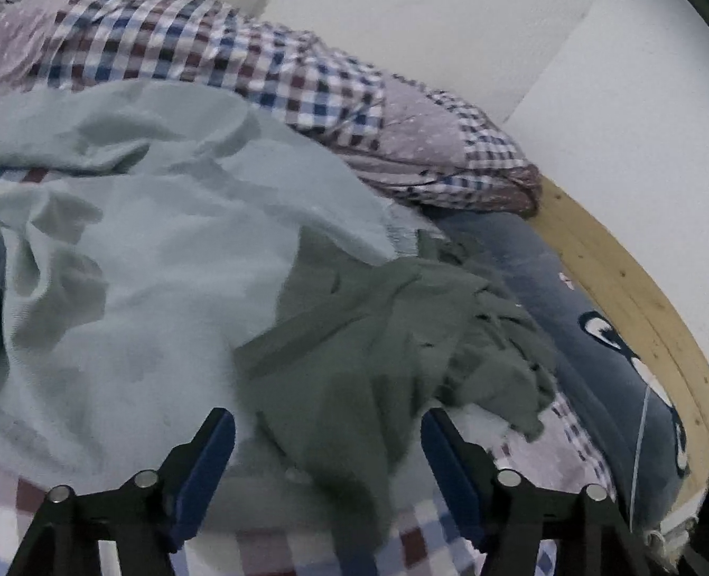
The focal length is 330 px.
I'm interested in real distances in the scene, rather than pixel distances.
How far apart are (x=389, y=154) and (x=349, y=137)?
101 millimetres

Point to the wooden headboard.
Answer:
(638, 301)

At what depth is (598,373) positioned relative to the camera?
49.7cm

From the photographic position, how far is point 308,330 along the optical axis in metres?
0.189

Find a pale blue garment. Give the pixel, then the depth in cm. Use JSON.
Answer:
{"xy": [146, 258], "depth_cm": 17.5}

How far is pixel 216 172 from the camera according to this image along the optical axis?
28.0 centimetres

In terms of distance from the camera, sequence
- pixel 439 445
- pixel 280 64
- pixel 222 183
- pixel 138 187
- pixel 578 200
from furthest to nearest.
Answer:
pixel 578 200, pixel 280 64, pixel 222 183, pixel 138 187, pixel 439 445

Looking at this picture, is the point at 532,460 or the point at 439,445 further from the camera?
the point at 532,460

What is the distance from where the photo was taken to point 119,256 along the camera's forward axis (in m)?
0.163

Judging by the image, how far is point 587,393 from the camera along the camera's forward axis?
49.1 cm

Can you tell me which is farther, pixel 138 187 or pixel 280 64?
pixel 280 64

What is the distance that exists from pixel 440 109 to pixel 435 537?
814mm

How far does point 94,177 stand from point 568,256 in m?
1.133

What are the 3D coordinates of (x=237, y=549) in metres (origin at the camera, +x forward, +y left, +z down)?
(0.097, 0.048, 0.109)

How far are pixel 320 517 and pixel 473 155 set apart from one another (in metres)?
0.792

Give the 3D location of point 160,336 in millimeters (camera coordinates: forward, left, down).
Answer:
(145, 100, 23)

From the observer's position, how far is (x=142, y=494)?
5.3 centimetres

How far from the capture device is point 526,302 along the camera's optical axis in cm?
67.7

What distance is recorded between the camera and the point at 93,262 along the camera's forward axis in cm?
14.8

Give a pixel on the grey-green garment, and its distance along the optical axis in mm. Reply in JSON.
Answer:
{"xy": [383, 342], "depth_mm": 230}
